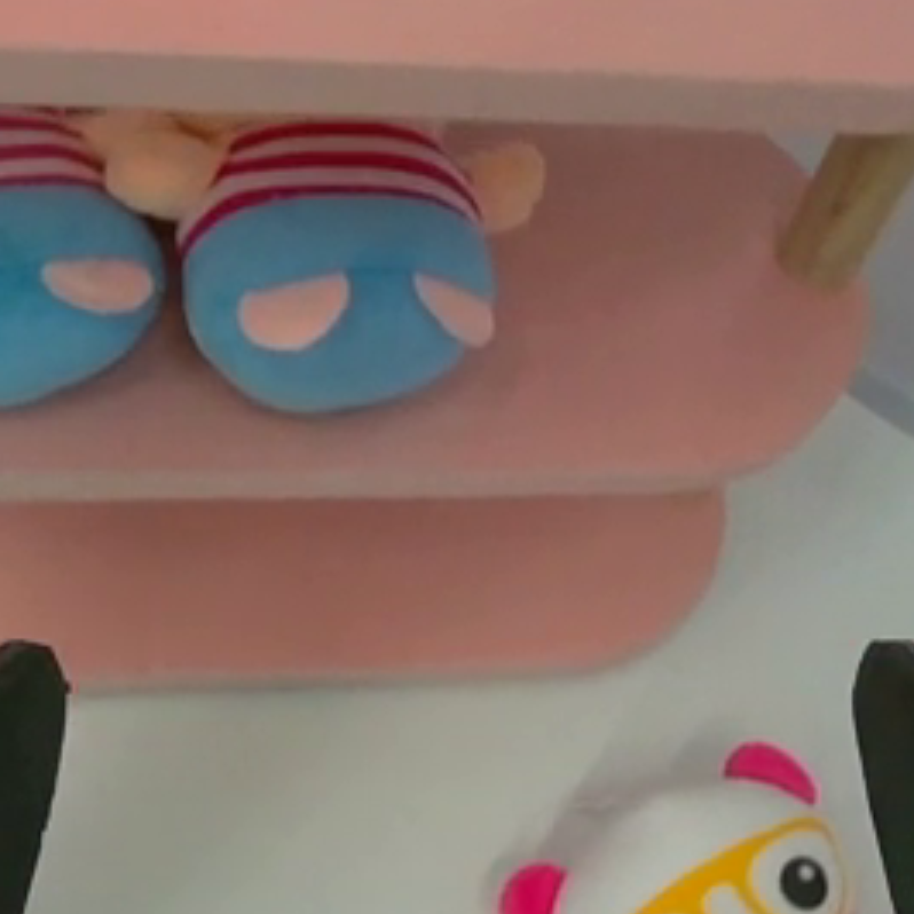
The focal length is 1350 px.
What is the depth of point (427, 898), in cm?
54.4
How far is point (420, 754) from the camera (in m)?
0.573
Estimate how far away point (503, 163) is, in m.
0.424
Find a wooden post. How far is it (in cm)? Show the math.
Position in the image: (860, 180)
Endpoints: (816, 174), (887, 217)
Size in the image = √((887 - 816)² + (217 - 174)²) = 83 px
Actual size ≈ 2.8 cm
Distance from the camera = focal length · actual size / size in the image = 1350 · 2.8 / 83 = 45.5 cm
